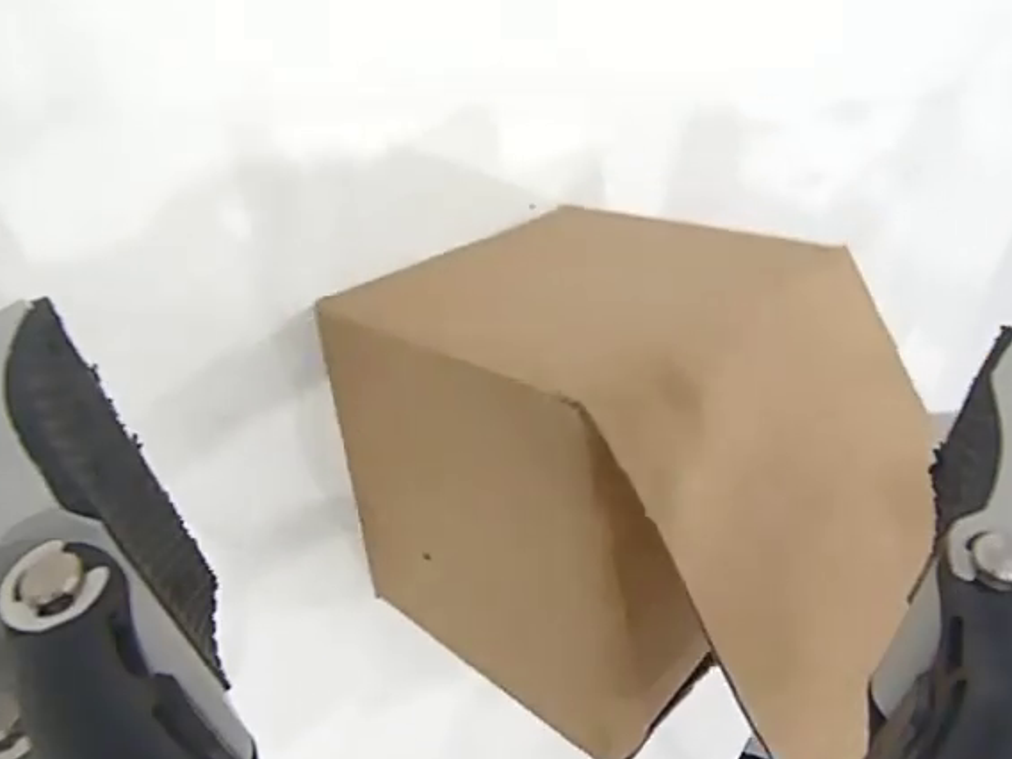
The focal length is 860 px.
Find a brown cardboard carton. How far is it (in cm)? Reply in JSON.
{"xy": [635, 449], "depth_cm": 13.3}
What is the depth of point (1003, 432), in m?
0.098
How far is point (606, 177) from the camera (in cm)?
23.9
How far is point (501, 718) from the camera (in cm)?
25.7
